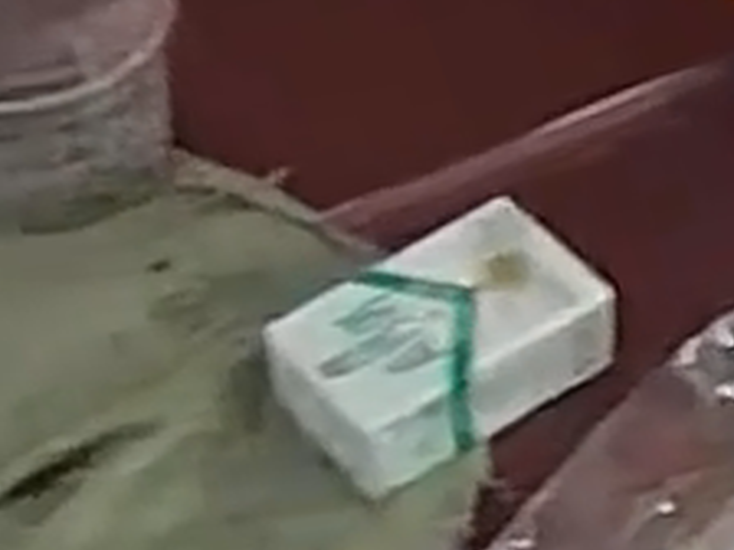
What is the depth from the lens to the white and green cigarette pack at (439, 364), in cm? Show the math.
Edge pixels: (298, 427), (590, 265)
Real span across the view ≈ 12.1 cm
Span in pixels = √((590 - 298)² + (427 - 265)²) = 334 px
Focal length ≈ 1930 px
Distance = focal length × real span / span in pixels = 1930 × 12.1 / 334 = 69.9 cm
